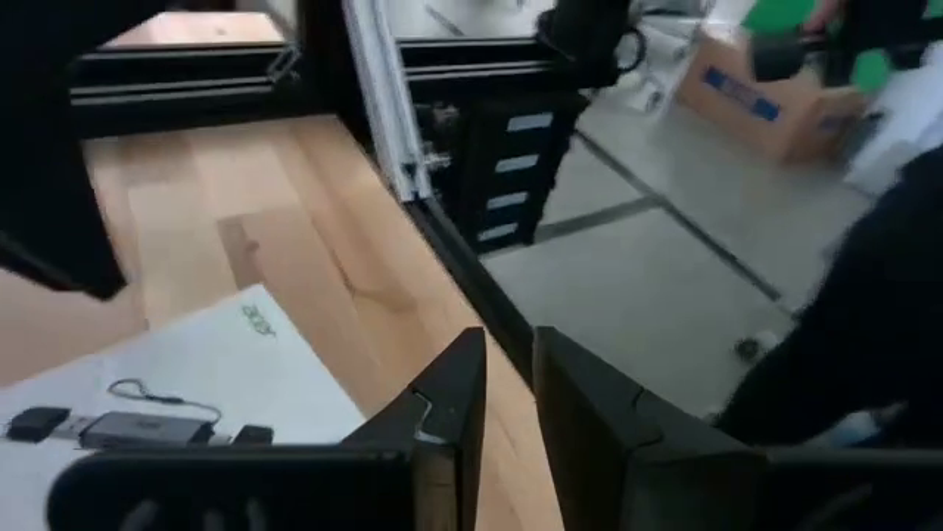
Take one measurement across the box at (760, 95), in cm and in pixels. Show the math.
Real span ≈ 73.0 cm
Edges: (692, 60), (842, 138)
Apparent span = √((842 - 692)² + (138 - 60)²) = 169 px
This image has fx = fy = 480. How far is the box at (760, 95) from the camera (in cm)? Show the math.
Depth = focal length × real span / apparent span = 480 × 73.0 / 169 = 207.3 cm
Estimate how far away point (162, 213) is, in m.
0.230
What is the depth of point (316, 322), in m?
0.202
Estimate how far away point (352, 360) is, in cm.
19.3
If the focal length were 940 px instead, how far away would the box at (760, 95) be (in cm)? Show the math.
Depth = focal length × real span / apparent span = 940 × 73.0 / 169 = 406.0 cm
